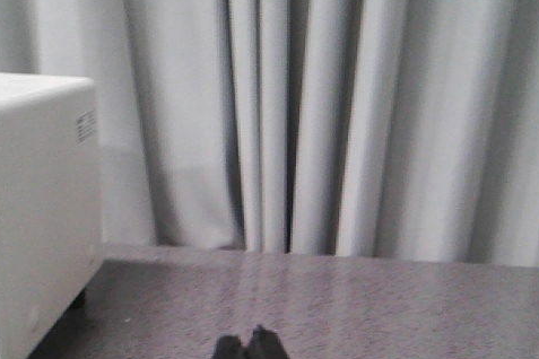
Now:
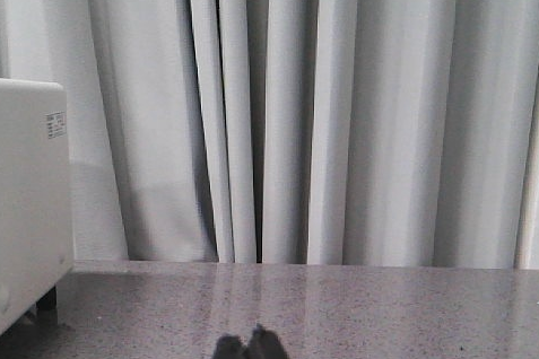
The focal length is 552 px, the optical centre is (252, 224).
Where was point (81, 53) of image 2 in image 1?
[110, 33]
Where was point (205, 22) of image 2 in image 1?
[240, 0]
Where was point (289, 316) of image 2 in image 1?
[317, 325]
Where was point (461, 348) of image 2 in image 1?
out of view
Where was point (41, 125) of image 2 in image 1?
[70, 131]
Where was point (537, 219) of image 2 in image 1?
out of view
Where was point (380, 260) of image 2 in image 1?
[414, 252]
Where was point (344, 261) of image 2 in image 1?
[375, 251]
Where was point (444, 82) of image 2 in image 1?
[495, 70]
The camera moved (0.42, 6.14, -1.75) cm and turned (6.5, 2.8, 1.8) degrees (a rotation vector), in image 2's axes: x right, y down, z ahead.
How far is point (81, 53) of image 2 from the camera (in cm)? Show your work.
Same point in image 1: (110, 33)
Lens distortion: small
With the camera's turn undone = (110, 33) rotated by (-6.5, -2.8, -1.8) degrees = (81, 103)
Parallax in y = 103 - 53 = 50 px
Pixels from centre = 103 - 224 = -121 px
Depth = (focal length * move down - pixels from centre * move ahead) / parallax = (552 * 6.14 - (-121) * (-1.75)) / 50 = (3389.28 - 211.75) / 50 = 3177.53 / 50 = 63.6 cm
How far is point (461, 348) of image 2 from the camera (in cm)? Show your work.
Same point in image 1: out of view, so can't triangulate
Depth by eye ≈ 45.2 cm
